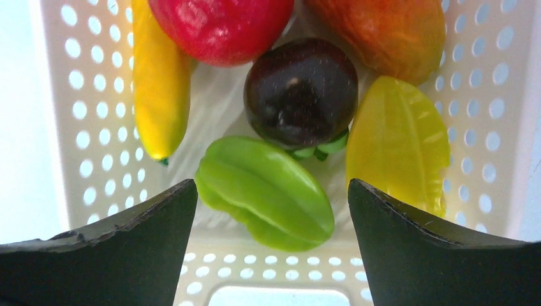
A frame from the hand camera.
- Robot self-check: advance 0.1 metres in gripper direction; still short of the yellow banana?
- nope
- Robot self-check: advance 0.08 metres in gripper direction; still short of the basket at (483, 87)?
- nope
- Robot self-check: advance 0.022 metres in gripper direction; still short of the red apple at (224, 31)?
- yep
- Is the red apple at (224, 31) on the gripper's right or left side? Answer in a sentence.
- That's left.
- To grab the yellow banana, do I steer left or right? Tell me briefly.
- Confirmed: left.
- Should the end effector go left or right so it's aligned with the basket? Tell me briefly.
- Right!
